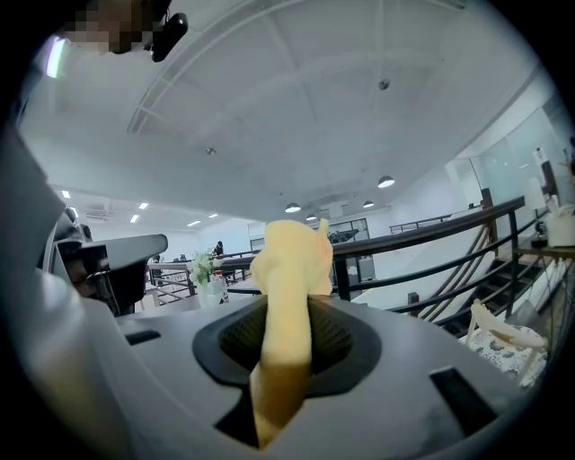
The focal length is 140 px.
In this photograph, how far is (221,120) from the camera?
208.1 cm

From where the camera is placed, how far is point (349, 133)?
112.77 inches

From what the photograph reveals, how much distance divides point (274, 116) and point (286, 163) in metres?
1.61

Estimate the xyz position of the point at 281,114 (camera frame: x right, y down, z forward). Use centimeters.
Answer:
(-14.5, -228.8, 227.8)

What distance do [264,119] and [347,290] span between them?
315.2 cm

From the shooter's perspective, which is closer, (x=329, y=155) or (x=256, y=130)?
(x=256, y=130)

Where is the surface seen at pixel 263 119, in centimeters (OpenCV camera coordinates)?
(-51.6, -220.7, 233.1)

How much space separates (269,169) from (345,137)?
237.8cm

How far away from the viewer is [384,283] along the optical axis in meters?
0.58

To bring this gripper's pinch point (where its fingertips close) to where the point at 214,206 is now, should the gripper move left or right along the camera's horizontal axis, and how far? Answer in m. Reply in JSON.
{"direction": "left", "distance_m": 2.015}

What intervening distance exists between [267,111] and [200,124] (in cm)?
133.4

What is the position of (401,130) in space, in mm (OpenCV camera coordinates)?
(3014, -2598, 2536)

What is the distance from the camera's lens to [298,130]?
108.65 inches

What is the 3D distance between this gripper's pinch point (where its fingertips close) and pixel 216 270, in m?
0.70

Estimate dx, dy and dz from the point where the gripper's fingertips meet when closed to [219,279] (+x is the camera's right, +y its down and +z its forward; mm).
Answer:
(-348, 217, 521)

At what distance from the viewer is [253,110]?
6.808 feet

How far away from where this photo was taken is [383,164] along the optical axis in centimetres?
415.0

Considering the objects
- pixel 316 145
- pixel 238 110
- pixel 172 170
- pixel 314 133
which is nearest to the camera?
pixel 238 110

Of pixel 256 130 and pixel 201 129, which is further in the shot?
pixel 256 130

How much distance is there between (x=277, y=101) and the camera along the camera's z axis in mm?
1973

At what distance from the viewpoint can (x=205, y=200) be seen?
312.3cm

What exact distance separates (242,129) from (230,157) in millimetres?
958

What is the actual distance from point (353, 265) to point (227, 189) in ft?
26.18

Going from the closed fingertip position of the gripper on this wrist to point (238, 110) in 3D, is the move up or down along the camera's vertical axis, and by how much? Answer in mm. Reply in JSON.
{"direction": "up", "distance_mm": 2237}

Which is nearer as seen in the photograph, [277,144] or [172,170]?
[172,170]

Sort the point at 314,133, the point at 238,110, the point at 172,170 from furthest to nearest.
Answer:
the point at 314,133
the point at 172,170
the point at 238,110

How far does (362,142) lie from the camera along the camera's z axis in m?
3.14
